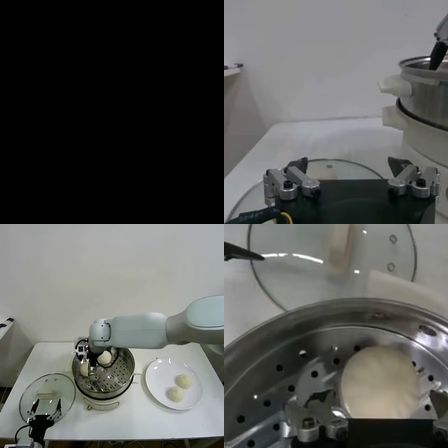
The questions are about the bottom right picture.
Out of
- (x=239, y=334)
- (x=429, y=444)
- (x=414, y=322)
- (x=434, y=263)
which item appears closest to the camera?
(x=429, y=444)

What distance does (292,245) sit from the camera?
440 millimetres

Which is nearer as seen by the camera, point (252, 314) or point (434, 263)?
point (252, 314)

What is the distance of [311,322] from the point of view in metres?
0.249

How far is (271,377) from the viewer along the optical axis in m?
0.255

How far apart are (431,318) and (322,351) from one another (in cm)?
11.2

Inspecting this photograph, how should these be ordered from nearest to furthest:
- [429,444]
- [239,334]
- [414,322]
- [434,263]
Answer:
1. [429,444]
2. [414,322]
3. [239,334]
4. [434,263]

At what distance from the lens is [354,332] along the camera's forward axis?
257 millimetres

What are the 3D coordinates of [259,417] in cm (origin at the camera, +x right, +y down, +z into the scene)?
(-7.2, 7.7, 25.3)

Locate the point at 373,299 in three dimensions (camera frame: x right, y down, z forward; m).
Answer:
(0.036, -0.035, 0.243)

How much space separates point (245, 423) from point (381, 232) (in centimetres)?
38.2

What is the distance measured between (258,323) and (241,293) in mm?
54

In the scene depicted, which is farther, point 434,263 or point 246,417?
point 434,263

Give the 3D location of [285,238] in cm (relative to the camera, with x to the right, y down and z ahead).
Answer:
(-8.2, -16.2, 44.1)

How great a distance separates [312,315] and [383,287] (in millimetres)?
75

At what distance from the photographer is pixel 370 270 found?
442 mm

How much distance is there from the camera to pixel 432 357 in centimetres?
25.2

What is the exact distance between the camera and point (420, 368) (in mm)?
255

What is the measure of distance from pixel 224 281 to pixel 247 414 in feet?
0.806

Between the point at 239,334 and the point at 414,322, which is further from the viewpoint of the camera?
the point at 239,334

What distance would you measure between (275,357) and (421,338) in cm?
14.5

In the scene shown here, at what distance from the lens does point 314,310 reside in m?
0.243

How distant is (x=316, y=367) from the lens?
0.259 metres
